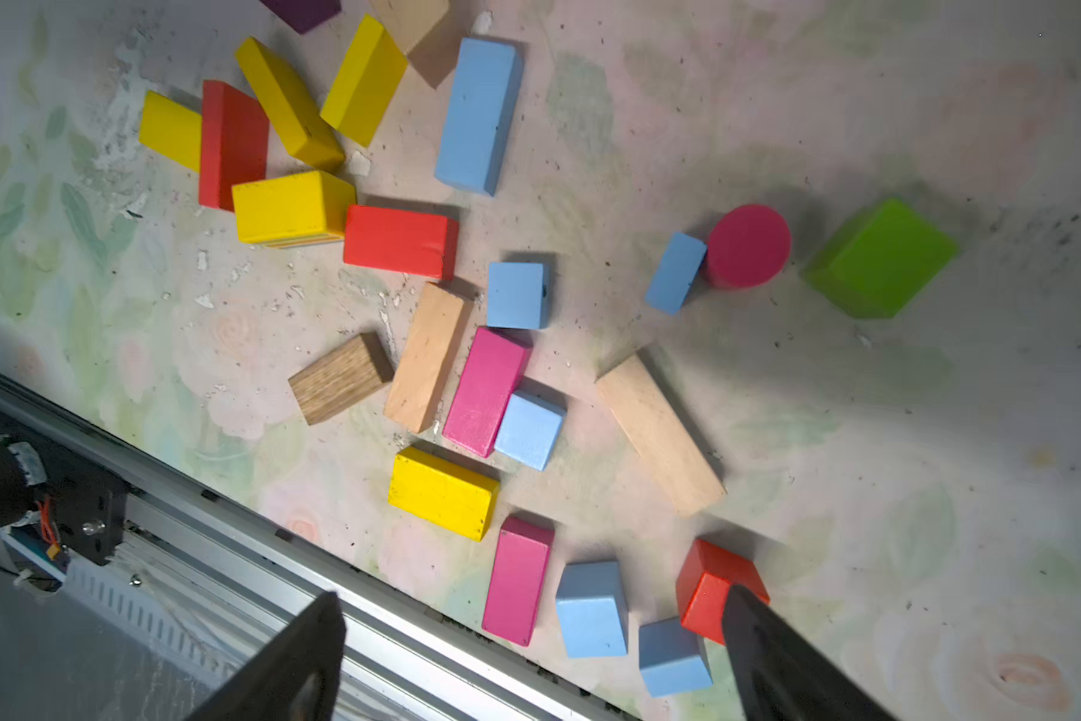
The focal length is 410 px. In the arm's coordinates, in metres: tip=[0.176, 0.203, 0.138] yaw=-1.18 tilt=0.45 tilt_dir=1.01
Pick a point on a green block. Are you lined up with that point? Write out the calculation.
Green block: at (887, 251)
Spot straight below the gripper: (590, 451)
Offset right in the image ≈ 0.111 m
Offset up in the image ≈ 0.087 m
Image right, in the arm's axes = (cos(yaw), sin(yaw)) = (cos(-1.18), sin(-1.18)) = (0.381, -0.925)
Image up, in the arm's axes = (-sin(yaw), cos(yaw)) = (0.925, 0.381)
Move = offset right × image right + offset up × image up = 0.111 × (0.381, -0.925) + 0.087 × (0.925, 0.381) = (0.123, -0.070) m
Goal = tip + move = (0.176, 0.203) + (0.123, -0.070) = (0.299, 0.133) m
Distance to move = √(0.123² + (-0.070)²) = 0.142 m
Lined up (within 0.02 m)? 0.142 ≥ 0.02, so no
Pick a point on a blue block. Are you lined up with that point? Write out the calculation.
Blue block: at (487, 76)
Spot straight below the gripper: (590, 451)
Offset right in the image ≈ -0.048 m
Offset up in the image ≈ 0.171 m
Image right, in the arm's axes = (cos(yaw), sin(yaw)) = (cos(-1.18), sin(-1.18)) = (0.381, -0.925)
Image up, in the arm's axes = (-sin(yaw), cos(yaw)) = (0.925, 0.381)
Move = offset right × image right + offset up × image up = -0.048 × (0.381, -0.925) + 0.171 × (0.925, 0.381) = (0.140, 0.110) m
Goal = tip + move = (0.176, 0.203) + (0.140, 0.110) = (0.316, 0.313) m
Distance to move = √(0.140² + 0.110²) = 0.178 m
Lined up (within 0.02 m)? 0.178 ≥ 0.02, so no
